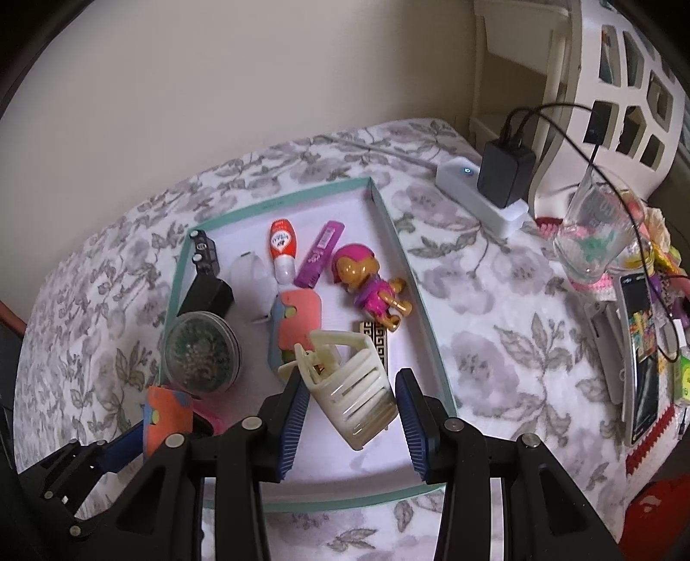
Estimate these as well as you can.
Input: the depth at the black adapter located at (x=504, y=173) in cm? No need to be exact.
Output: The scene depth at the black adapter located at (x=504, y=173) is 20 centimetres.
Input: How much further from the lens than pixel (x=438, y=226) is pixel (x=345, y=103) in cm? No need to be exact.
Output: Seen from the camera, pixel (x=345, y=103) lies further off than pixel (x=438, y=226) by about 11 centimetres.
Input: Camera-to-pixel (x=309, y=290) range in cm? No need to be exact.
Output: The estimated depth of pixel (x=309, y=290) from the camera is 22 centimetres.
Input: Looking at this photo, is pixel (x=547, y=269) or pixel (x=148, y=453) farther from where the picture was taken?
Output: Between pixel (x=547, y=269) and pixel (x=148, y=453), the greater distance from the camera belongs to pixel (x=547, y=269).
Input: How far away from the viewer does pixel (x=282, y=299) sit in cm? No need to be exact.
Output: From the viewpoint of this photo, pixel (x=282, y=299) is 22 centimetres away.
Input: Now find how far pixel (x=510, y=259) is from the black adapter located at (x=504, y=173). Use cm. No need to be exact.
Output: In the real scene, the black adapter located at (x=504, y=173) and pixel (x=510, y=259) are separated by 9 centimetres, point to point.
